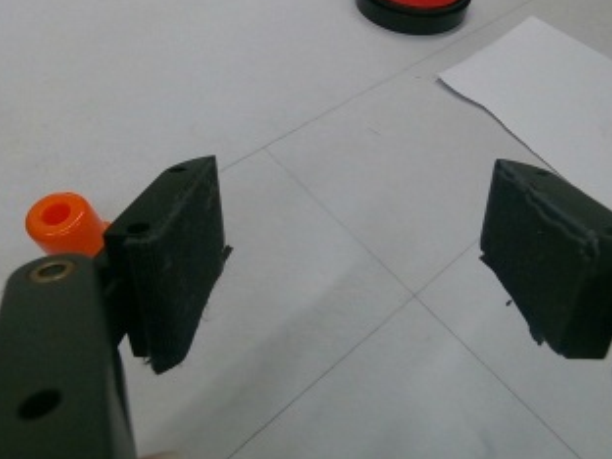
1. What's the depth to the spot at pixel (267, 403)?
13.0 centimetres or so.
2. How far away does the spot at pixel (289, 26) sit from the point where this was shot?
The depth is 24.1 centimetres.
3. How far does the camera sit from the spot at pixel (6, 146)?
Estimated at 18.5 centimetres.
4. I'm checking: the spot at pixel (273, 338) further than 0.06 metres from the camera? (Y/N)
Y
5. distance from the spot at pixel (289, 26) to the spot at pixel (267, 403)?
They're about 20.1 centimetres apart.
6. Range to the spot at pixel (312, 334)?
Close to 14.3 centimetres.
